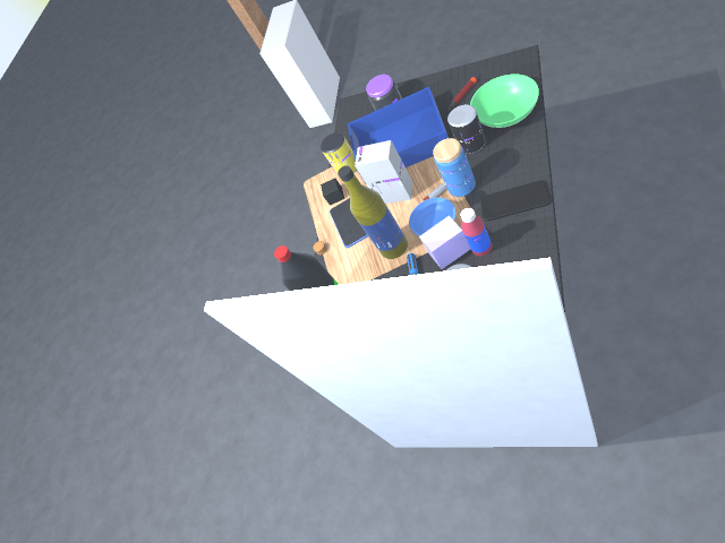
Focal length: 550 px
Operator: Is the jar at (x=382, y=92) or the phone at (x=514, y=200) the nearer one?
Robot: The phone
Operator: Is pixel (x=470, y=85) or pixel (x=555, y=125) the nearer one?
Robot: Pixel (x=470, y=85)
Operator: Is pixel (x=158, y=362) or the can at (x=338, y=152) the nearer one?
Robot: The can at (x=338, y=152)
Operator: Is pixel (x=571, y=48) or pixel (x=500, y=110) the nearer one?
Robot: Pixel (x=500, y=110)
